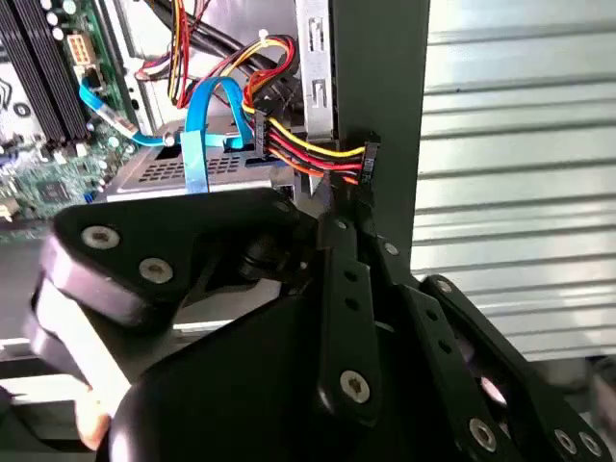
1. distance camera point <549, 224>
39.7 cm.
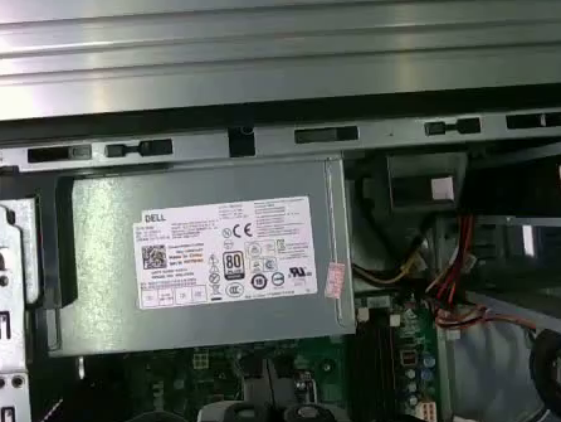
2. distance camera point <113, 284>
20.9 cm.
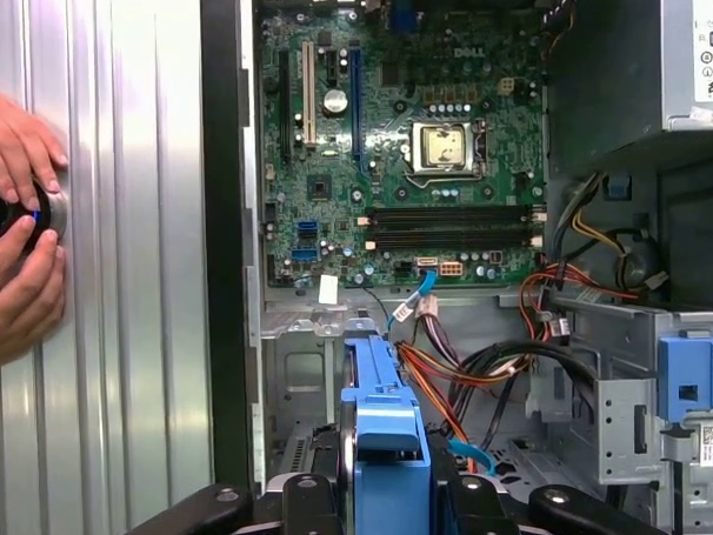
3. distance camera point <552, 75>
40.5 cm.
